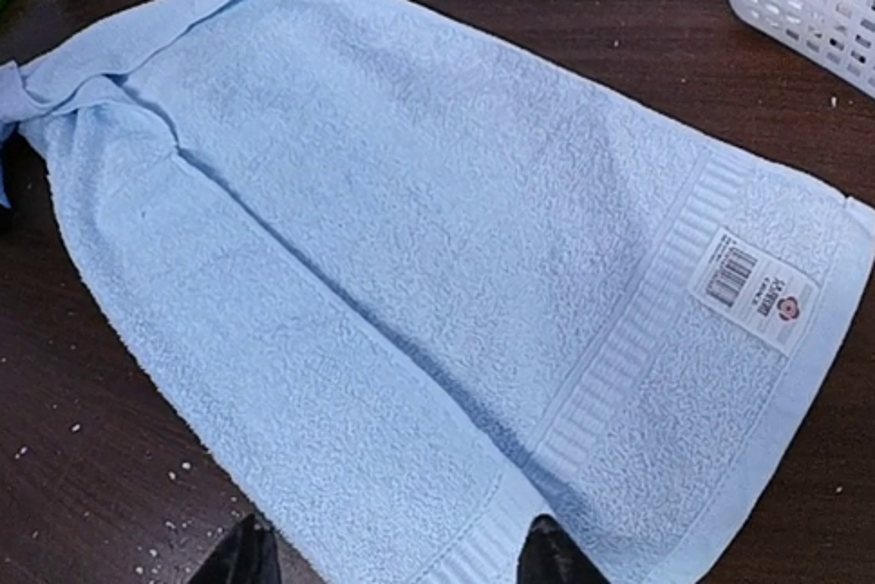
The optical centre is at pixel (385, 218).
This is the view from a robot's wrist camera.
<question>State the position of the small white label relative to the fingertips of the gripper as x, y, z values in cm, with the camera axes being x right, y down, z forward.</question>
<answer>(13.5, -2.9, 11.3)</answer>
